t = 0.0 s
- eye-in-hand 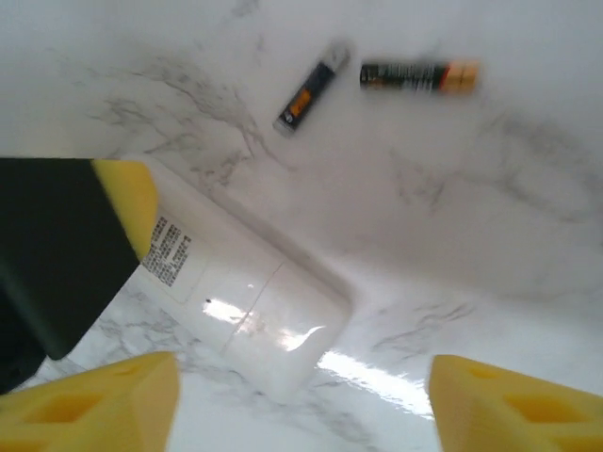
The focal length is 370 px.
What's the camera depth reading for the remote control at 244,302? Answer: 15.7 centimetres
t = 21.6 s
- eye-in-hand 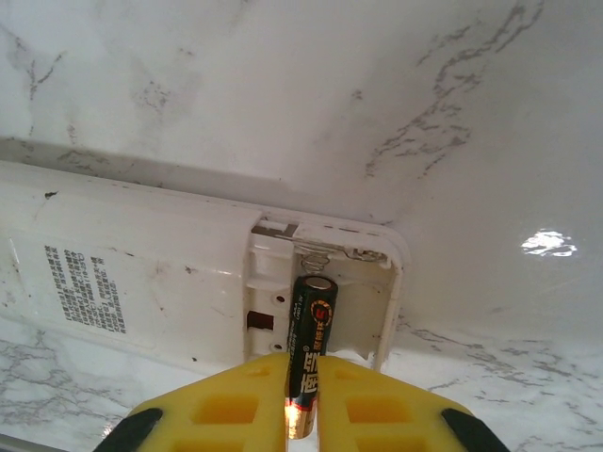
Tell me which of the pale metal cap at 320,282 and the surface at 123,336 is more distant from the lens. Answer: the surface at 123,336
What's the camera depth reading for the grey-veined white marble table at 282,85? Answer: 8.1 centimetres
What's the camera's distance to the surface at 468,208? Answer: 8.1 centimetres
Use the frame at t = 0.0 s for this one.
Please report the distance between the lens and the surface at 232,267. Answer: 16.1 centimetres
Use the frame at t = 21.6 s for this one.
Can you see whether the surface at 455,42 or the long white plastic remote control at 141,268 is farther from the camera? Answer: the long white plastic remote control at 141,268
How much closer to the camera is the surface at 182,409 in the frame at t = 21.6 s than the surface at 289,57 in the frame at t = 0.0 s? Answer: 9.9 centimetres
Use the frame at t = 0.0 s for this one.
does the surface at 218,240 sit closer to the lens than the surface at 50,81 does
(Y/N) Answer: Y
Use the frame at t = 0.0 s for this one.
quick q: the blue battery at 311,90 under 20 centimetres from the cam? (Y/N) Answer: Y
